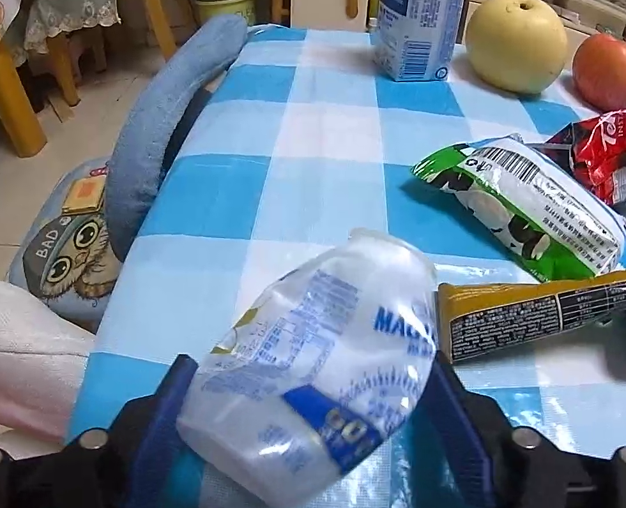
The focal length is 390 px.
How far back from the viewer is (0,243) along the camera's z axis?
749 mm

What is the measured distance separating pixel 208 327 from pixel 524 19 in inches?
10.95

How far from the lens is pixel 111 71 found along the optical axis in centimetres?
127.0

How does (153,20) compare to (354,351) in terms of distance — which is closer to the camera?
(354,351)

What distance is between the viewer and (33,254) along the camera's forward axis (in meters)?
0.39

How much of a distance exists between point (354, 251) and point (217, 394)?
0.200 ft

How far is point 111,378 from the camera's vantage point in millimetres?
119

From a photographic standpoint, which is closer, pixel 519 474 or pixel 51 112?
pixel 519 474

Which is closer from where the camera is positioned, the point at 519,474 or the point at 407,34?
the point at 519,474

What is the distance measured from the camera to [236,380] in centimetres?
9.8

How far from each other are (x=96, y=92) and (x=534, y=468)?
1.53 meters

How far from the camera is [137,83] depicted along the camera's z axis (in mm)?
1195

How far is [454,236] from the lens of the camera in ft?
0.53

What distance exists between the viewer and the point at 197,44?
254mm

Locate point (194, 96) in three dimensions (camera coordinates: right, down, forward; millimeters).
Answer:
(-79, -106, 239)

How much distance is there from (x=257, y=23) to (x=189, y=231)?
4.294ft

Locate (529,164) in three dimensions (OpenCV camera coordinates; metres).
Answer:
(0.092, -0.039, 0.146)
